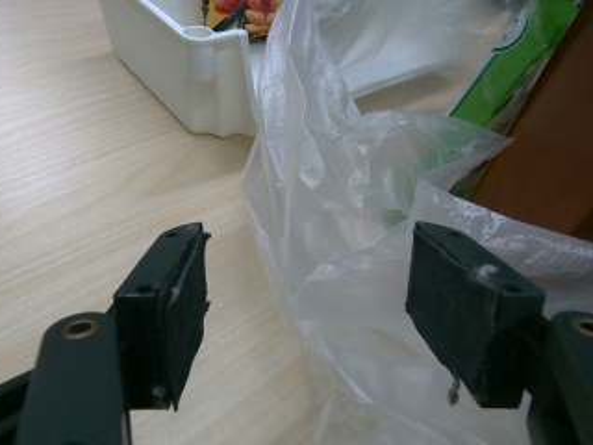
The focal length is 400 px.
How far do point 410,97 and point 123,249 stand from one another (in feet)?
0.824

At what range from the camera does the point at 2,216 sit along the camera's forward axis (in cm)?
21.5

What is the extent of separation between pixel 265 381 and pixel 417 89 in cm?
26.9

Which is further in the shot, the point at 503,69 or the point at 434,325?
the point at 503,69

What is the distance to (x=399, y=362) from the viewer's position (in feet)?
0.588

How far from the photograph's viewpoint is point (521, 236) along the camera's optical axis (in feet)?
0.358

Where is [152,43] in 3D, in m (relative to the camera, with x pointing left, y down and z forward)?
(0.093, -0.116, 0.253)

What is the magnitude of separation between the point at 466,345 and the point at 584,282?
0.166ft

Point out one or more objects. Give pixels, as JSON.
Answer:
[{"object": "bag", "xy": [328, 167]}]

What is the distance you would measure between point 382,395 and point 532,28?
152mm

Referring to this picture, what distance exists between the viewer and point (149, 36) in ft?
0.826

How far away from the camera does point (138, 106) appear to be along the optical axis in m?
0.302

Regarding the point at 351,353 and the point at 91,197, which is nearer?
the point at 351,353

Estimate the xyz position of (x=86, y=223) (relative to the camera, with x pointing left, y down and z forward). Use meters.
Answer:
(0.118, 0.001, 0.219)

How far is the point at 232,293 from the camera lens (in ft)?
0.659

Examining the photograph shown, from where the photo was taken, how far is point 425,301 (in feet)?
0.310

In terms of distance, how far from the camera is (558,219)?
0.146 meters

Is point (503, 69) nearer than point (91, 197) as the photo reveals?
Yes
